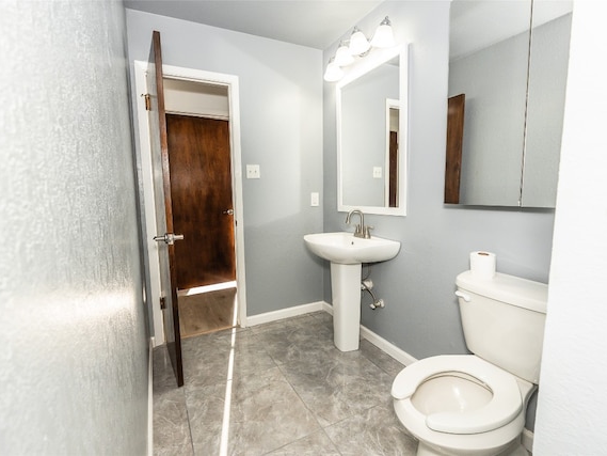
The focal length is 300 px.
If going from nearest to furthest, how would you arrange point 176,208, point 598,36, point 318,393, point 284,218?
point 598,36 → point 318,393 → point 284,218 → point 176,208

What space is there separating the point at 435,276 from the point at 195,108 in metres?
3.02

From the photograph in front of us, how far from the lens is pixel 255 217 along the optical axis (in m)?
2.40

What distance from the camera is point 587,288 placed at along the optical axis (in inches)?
22.3

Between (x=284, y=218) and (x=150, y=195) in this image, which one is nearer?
(x=150, y=195)

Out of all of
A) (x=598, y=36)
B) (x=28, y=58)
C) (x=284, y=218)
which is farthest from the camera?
(x=284, y=218)

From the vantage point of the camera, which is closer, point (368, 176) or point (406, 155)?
point (406, 155)

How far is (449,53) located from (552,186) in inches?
31.9

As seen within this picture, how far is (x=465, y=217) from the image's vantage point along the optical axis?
1493 mm

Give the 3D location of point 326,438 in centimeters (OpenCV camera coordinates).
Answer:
(10, 94, 135)

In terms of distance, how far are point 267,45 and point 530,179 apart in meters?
2.01

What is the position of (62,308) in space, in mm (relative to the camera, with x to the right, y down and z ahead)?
(-241, 80, 295)

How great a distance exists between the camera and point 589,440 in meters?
0.58

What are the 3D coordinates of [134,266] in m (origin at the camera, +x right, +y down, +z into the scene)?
(-0.75, 0.17, 1.33)

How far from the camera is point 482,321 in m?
1.25

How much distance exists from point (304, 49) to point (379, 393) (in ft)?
8.24

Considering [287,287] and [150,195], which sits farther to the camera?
[287,287]

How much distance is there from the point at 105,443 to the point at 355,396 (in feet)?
4.68

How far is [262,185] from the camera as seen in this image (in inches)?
94.5

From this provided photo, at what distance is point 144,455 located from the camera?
1051 mm

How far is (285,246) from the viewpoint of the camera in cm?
255

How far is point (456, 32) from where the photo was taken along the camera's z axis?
1.47 m

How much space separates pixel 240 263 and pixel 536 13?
2.15 metres
